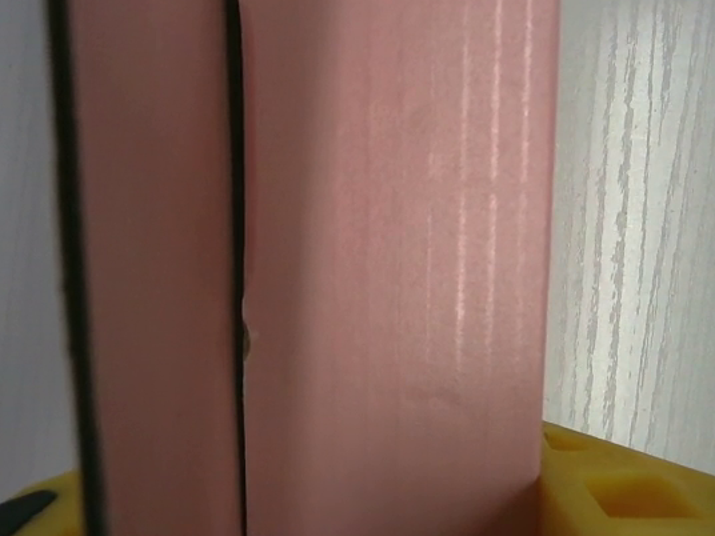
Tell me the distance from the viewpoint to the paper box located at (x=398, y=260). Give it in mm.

65 mm

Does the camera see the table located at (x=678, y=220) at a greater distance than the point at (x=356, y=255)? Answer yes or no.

yes

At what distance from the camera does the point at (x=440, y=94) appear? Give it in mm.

63 mm

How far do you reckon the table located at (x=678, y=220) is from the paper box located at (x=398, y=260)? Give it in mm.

138 mm

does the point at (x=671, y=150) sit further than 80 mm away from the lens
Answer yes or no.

yes

